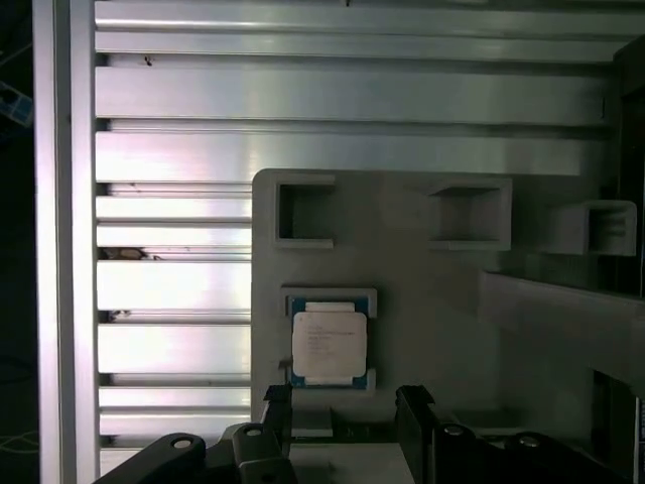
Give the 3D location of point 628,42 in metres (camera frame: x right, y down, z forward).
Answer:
(0.195, -0.130, 0.251)

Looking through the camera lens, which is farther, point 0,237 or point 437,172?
point 0,237

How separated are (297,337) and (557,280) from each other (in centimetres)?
16.7

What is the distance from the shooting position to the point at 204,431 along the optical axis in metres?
0.253

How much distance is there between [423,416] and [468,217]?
6.10 inches

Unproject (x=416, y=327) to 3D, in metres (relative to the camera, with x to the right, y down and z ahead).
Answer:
(0.059, 0.050, 0.247)

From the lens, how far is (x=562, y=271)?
0.819 feet

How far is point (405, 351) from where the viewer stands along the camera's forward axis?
0.247 meters

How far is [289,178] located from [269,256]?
57mm

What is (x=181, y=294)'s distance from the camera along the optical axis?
0.249 meters

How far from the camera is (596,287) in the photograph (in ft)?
0.824

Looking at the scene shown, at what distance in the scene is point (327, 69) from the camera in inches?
9.72

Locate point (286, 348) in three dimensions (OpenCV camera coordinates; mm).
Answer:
(-22, 62, 242)

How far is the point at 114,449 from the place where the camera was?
0.824ft

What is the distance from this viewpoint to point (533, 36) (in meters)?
0.250

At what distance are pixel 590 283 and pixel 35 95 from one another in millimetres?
365

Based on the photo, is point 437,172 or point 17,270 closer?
point 437,172

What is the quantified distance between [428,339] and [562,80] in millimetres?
185

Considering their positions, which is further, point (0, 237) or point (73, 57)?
point (0, 237)

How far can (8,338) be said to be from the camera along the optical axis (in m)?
1.057

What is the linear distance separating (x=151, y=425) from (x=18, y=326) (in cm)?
107.4
